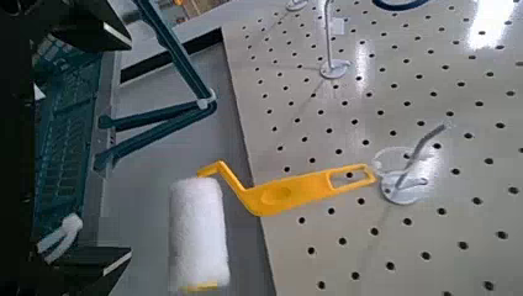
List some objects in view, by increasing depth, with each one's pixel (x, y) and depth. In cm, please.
1. metal pegboard hook: [399, 189]; 24.0 cm
2. metal pegboard hook: [332, 68]; 34.0 cm

